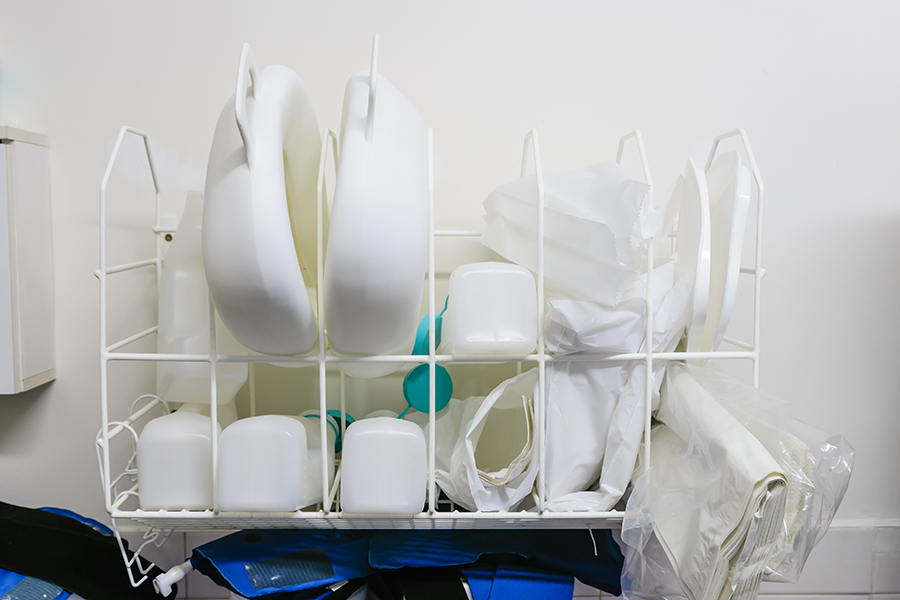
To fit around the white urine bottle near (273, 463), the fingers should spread 112 mm.
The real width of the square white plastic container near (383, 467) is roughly 94 mm.
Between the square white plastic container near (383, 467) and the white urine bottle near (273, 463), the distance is 123 mm.
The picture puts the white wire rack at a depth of 736 mm.
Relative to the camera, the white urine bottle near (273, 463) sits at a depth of 723 mm.
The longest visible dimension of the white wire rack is 775 mm.
